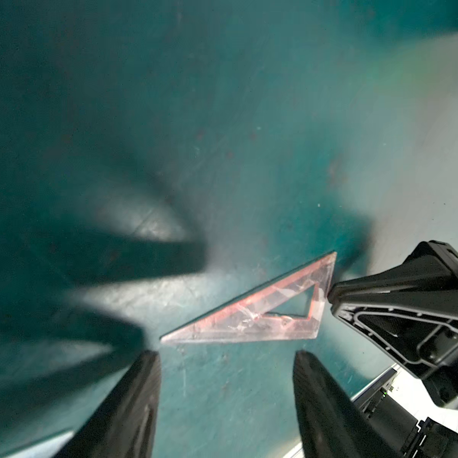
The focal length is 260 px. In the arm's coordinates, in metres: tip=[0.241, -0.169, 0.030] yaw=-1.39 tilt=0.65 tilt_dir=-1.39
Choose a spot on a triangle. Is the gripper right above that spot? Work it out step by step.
Triangle: at (241, 321)
Spot straight below the gripper: (197, 327)
Offset right in the picture: about 0.025 m
Offset up in the picture: about -0.013 m, after correcting for the viewing angle (in raw pixels, the point is above the landing spot)
Picture right, in the arm's axes = (cos(yaw), sin(yaw)) = (cos(-1.39), sin(-1.39)) = (0.180, -0.984)
Picture up, in the arm's axes = (-sin(yaw), cos(yaw)) = (0.984, 0.180)
Move = offset right * picture right + offset up * picture up = 0.025 * (0.180, -0.984) + (-0.013) * (0.984, 0.180) = (-0.008, -0.027) m
New position = tip + move = (0.241, -0.169) + (-0.008, -0.027) = (0.233, -0.196) m
Distance to move = sqrt((-0.008)^2 + (-0.027)^2) = 0.028 m
Lined up (within 0.02 m)? 0.028 >= 0.02, so no
